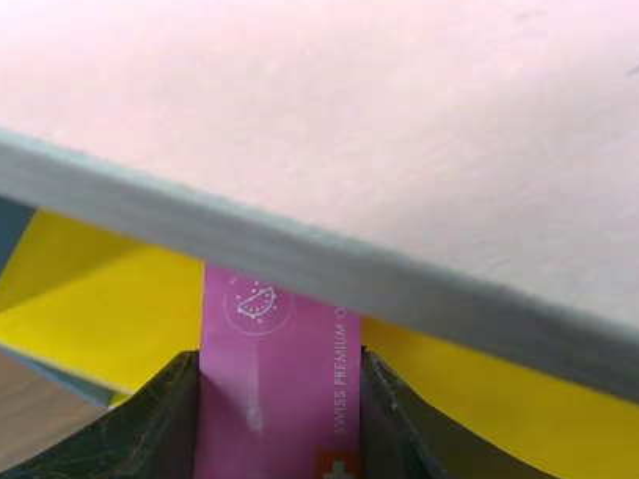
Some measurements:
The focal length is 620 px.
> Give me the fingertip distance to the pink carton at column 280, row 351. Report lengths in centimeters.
2
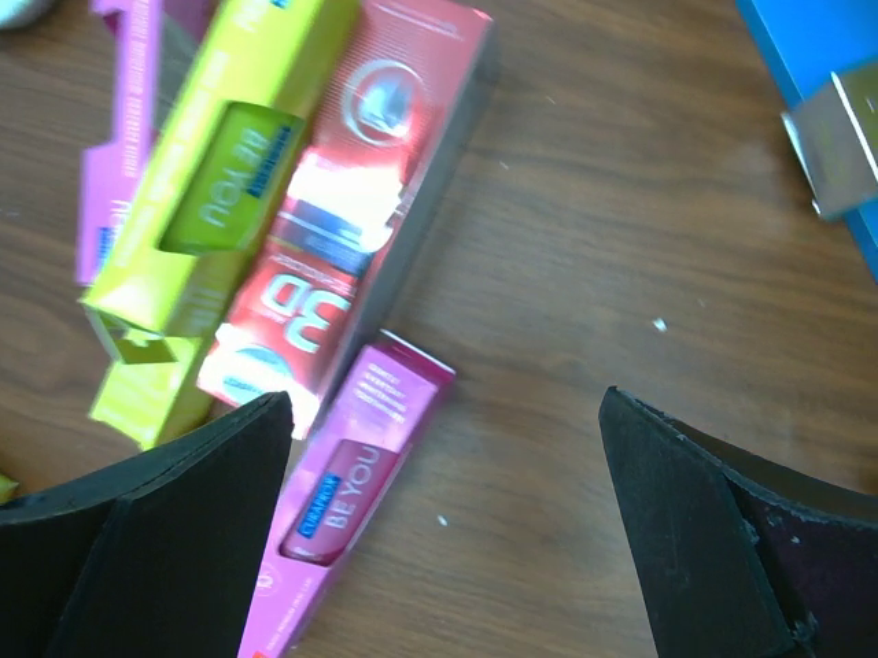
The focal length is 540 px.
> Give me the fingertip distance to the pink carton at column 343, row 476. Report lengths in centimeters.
11
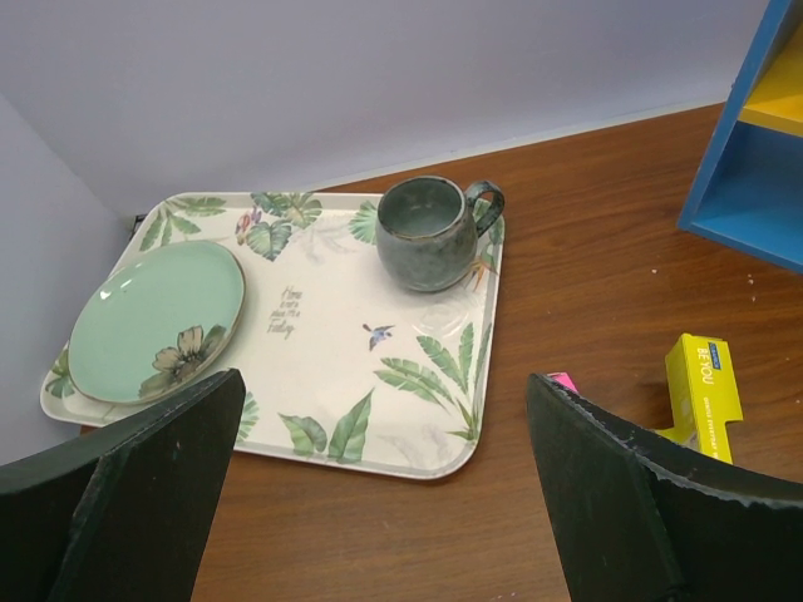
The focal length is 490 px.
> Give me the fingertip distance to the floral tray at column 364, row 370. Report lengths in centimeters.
31
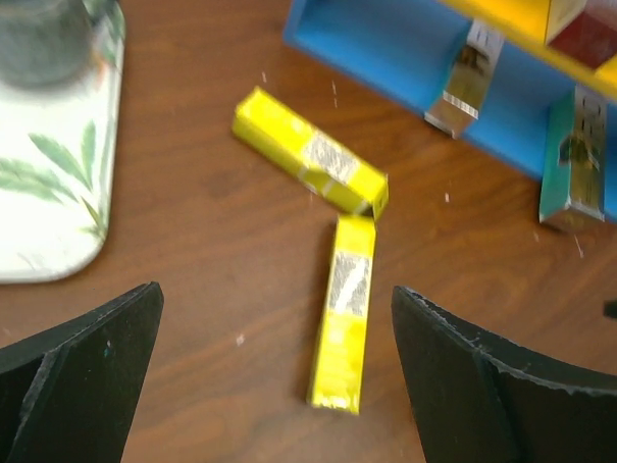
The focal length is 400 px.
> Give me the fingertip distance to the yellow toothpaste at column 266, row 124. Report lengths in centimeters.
26
